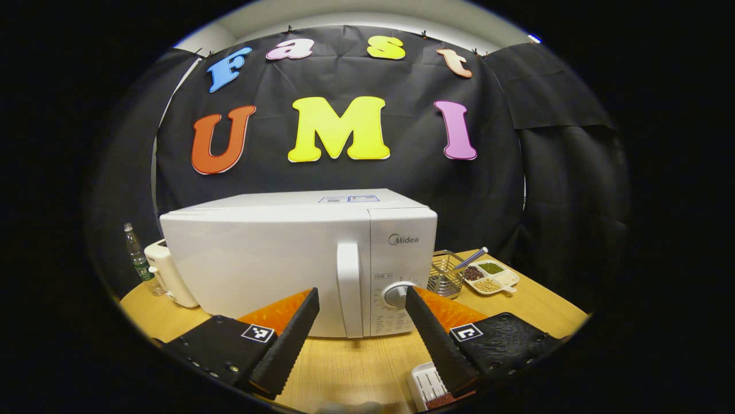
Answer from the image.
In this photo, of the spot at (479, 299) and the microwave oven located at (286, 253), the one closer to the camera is the microwave oven located at (286, 253).
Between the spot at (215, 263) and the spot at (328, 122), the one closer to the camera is the spot at (215, 263).
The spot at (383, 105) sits 56 centimetres from the camera.
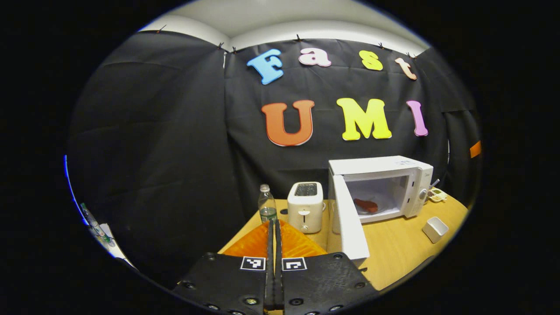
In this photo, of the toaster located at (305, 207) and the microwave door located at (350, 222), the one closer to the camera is the microwave door.
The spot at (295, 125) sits 74 centimetres from the camera.
